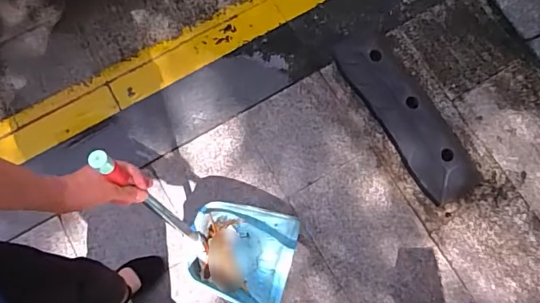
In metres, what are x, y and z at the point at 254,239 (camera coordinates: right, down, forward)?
(-0.042, 0.239, 1.222)

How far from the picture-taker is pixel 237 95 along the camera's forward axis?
1.385m

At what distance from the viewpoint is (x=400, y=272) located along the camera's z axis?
122.2 cm

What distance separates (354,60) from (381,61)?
0.080 metres

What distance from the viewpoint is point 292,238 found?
3.968 feet

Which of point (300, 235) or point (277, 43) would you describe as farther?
point (277, 43)

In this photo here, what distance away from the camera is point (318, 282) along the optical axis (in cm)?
122.5

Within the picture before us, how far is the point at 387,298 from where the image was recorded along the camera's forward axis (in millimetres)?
1206

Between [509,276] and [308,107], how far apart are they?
28.91 inches

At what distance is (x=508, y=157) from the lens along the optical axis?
1302 millimetres

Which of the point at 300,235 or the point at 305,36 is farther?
the point at 305,36

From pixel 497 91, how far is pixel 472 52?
147 millimetres

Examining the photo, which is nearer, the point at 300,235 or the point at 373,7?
the point at 300,235

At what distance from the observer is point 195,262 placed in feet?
3.931

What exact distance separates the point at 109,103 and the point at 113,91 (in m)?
0.041

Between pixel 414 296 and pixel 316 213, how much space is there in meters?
0.346

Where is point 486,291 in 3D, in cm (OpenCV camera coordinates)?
(59.0, 38.0, 120.1)

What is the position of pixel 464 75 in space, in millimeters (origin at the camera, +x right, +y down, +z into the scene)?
(602, -235, 1377)

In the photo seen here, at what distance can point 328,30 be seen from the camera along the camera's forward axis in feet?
4.711

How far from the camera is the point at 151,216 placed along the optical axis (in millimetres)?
1315

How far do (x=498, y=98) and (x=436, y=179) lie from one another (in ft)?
1.133
